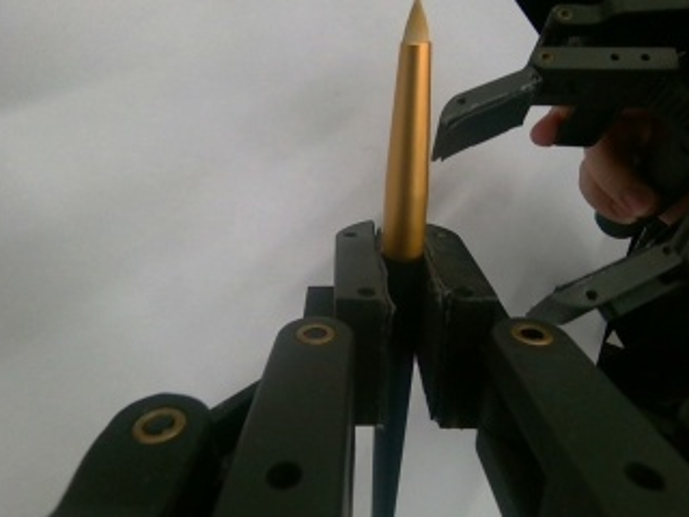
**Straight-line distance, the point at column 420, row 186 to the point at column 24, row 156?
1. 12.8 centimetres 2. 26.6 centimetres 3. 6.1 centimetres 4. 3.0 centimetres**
1

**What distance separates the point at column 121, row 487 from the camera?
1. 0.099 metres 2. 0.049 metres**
2

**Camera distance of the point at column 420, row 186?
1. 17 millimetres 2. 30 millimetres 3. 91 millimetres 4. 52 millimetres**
3

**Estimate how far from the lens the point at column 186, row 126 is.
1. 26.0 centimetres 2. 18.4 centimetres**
2

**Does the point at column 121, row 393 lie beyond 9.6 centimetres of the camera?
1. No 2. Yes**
2

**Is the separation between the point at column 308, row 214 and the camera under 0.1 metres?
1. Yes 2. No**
2

